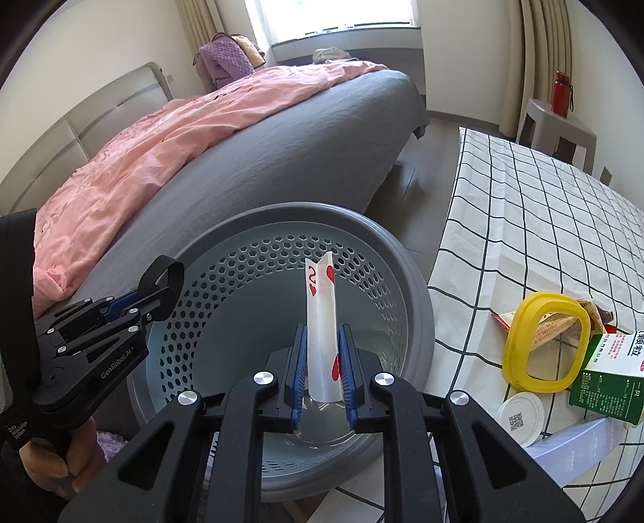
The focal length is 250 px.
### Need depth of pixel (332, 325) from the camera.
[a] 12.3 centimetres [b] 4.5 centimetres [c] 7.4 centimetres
a

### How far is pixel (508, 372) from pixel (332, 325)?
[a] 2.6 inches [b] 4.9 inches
b

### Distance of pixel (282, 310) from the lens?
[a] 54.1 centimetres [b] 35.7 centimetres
b

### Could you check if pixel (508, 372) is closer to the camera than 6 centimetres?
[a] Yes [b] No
b

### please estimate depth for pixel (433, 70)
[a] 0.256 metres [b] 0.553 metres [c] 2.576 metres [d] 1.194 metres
d

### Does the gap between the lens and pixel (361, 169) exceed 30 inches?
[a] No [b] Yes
a

